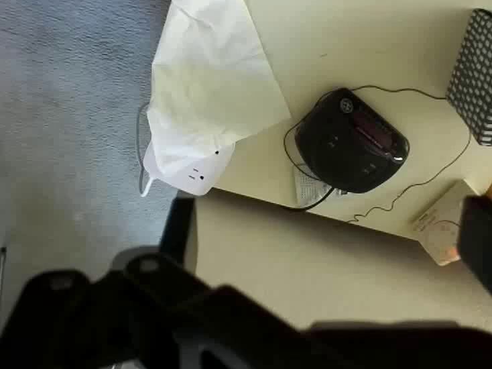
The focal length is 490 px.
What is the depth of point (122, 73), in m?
1.36
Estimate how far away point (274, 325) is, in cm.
8.9
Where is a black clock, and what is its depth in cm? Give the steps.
Position in the image: (350, 141)
Edges: (308, 112), (387, 180)
Size in the image = sqrt((387 - 308)**2 + (180 - 112)**2) = 104 px
Actual size ~ 12.7 cm
Depth = focal length * actual size / size in the image = 490 * 12.7 / 104 = 59.8 cm
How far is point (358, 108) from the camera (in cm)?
58.7
